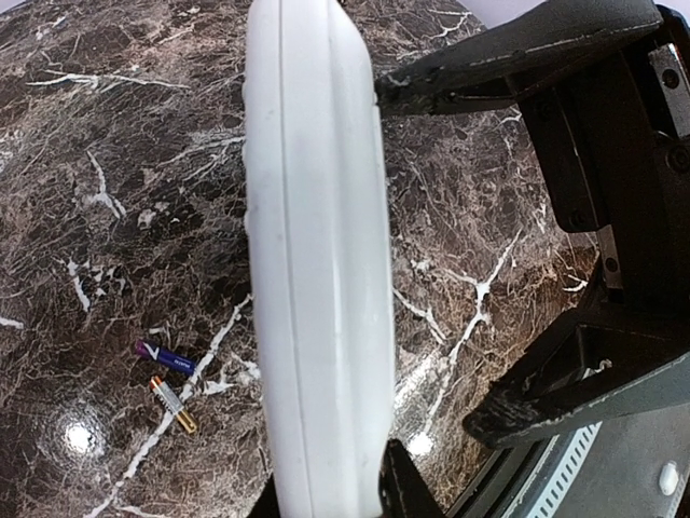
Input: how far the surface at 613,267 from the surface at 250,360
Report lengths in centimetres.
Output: Just about 21.8 centimetres.
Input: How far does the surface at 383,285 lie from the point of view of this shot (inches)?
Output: Somewhere near 2.4 inches.
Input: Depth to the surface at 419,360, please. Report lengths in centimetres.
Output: 28.2 centimetres.
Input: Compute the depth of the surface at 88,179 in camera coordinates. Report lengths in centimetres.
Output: About 23.8 centimetres.
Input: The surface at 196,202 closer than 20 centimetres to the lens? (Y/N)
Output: N.
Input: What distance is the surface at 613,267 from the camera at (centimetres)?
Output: 10.8 centimetres.
